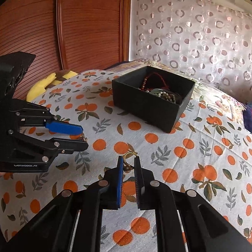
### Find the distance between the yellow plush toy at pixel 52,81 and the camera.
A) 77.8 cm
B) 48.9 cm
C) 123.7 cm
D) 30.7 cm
B

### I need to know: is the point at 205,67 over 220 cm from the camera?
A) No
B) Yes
A

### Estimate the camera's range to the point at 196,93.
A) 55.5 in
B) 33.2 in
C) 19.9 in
B

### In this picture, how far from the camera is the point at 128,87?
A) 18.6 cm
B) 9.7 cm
A

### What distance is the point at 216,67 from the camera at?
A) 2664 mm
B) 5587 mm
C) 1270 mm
C

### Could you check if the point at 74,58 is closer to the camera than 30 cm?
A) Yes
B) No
B

